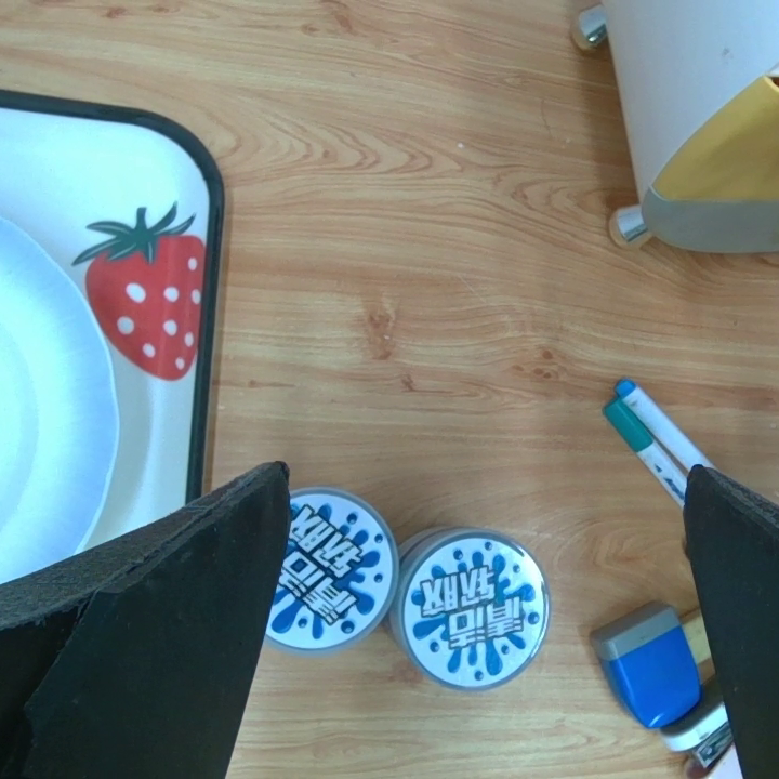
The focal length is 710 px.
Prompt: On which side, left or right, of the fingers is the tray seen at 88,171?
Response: Left

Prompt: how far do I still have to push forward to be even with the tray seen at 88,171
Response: 0.213 m

